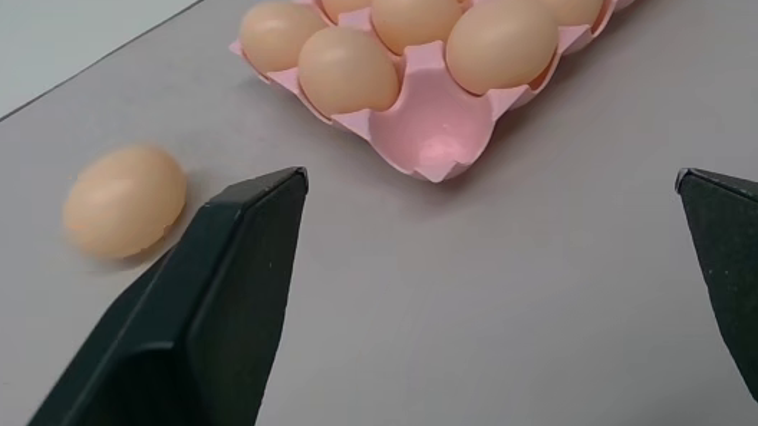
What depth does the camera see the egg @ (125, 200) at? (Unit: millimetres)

Around 210 millimetres.

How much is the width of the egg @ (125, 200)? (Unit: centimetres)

Probably around 4.7 centimetres.

